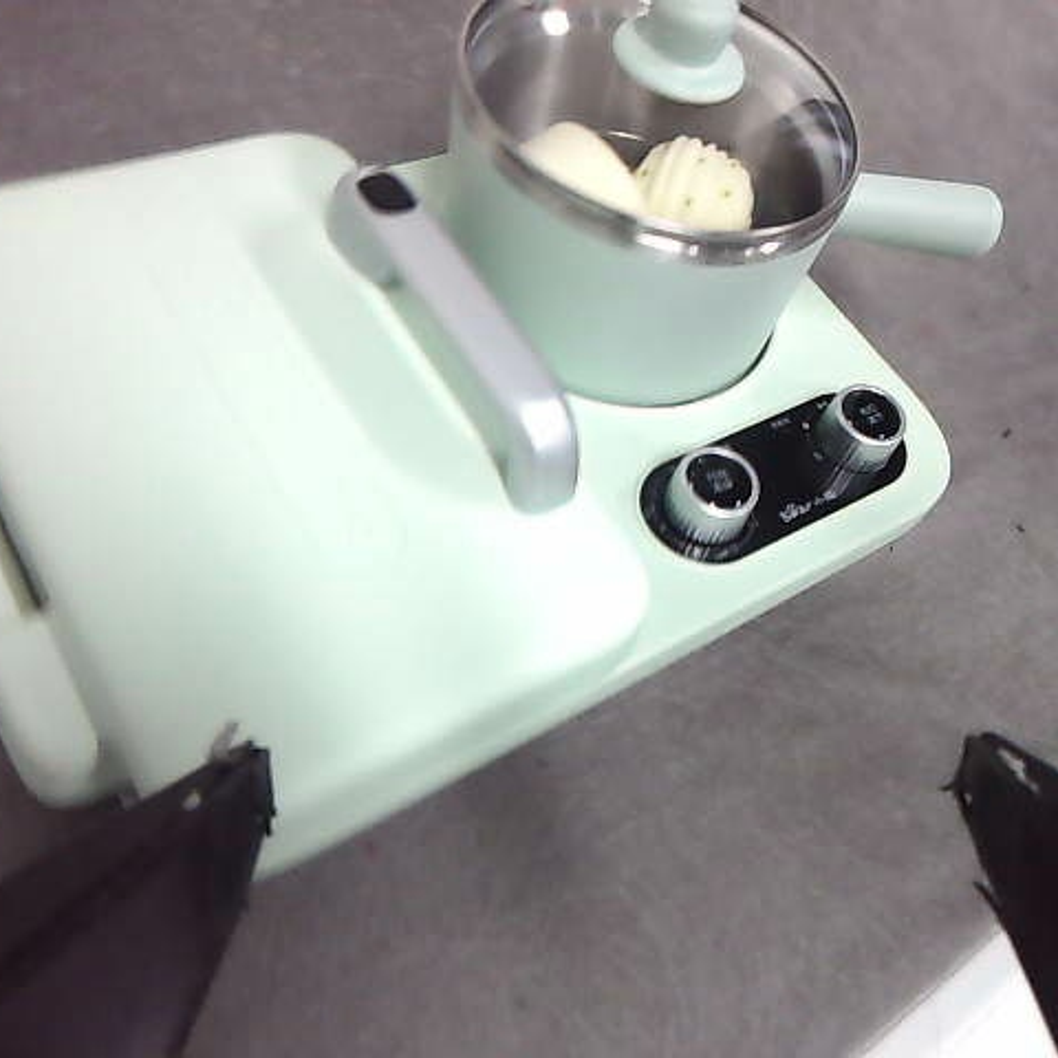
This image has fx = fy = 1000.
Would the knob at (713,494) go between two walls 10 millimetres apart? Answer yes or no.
No

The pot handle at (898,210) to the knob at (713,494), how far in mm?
159 millimetres

